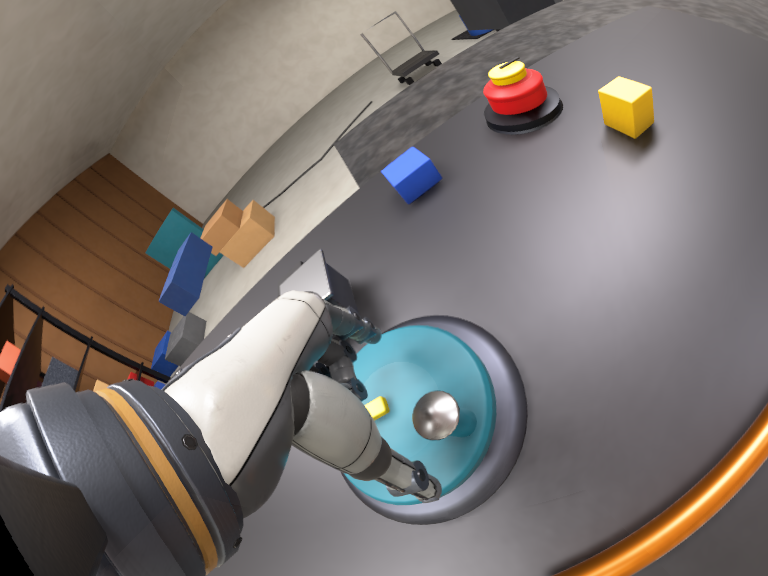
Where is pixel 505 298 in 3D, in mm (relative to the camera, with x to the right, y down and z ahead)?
(106, 9, 246)

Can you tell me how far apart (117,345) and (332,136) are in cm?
451.6

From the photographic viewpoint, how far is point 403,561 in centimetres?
17.1

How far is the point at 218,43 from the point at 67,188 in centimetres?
444.2

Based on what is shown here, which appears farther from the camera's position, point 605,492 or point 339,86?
point 339,86

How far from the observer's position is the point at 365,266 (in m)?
0.381

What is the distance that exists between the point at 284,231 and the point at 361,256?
8.953 ft

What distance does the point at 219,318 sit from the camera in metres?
2.907

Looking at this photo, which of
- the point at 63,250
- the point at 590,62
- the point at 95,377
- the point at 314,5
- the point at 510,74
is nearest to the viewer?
the point at 510,74

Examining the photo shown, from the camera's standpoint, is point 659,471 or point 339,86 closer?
point 659,471

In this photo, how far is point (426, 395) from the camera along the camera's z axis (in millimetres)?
159

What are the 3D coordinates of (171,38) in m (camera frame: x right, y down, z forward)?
(-4.060, -4.767, 3.196)

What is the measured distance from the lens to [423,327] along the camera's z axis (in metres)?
0.242

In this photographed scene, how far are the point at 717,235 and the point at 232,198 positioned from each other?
7108 millimetres

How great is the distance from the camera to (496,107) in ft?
1.106

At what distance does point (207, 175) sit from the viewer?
20.714ft

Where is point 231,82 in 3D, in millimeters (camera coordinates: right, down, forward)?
(-3475, -4682, 5040)

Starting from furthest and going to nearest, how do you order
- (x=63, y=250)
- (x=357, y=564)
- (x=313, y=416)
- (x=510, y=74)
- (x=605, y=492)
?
(x=63, y=250) → (x=510, y=74) → (x=357, y=564) → (x=605, y=492) → (x=313, y=416)

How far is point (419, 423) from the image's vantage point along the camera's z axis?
0.492 ft

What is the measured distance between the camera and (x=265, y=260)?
2823 millimetres

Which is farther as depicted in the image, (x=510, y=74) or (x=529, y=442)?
(x=510, y=74)

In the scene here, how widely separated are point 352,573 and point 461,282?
0.303m

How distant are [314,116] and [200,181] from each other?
3563mm
